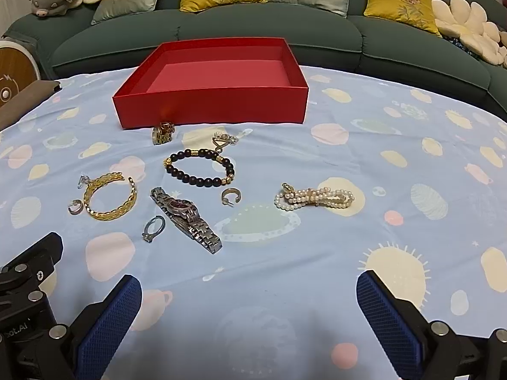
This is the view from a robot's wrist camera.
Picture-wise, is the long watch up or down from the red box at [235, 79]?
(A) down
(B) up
(A) down
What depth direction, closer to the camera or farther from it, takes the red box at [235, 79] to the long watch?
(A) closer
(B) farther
(A) closer
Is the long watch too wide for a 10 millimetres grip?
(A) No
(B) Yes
(B) Yes
